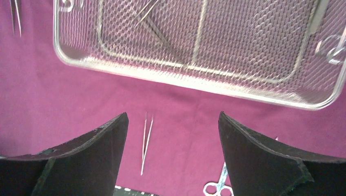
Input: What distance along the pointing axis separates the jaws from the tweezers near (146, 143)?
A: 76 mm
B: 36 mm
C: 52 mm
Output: C
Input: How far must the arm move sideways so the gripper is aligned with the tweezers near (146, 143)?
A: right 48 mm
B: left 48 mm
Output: B
